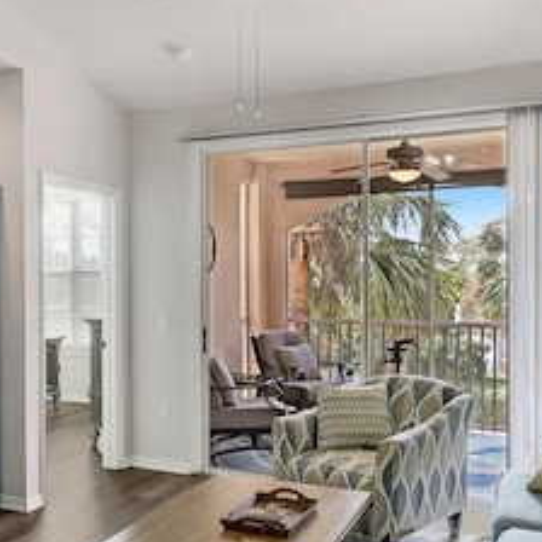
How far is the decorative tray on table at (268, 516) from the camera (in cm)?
271.5
